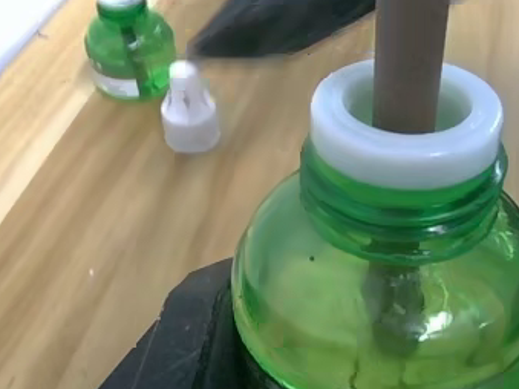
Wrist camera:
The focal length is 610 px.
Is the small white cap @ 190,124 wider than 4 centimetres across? No
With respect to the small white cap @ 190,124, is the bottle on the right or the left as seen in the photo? Right
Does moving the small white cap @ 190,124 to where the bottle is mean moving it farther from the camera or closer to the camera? Closer
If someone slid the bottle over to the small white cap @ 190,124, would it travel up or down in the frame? Up
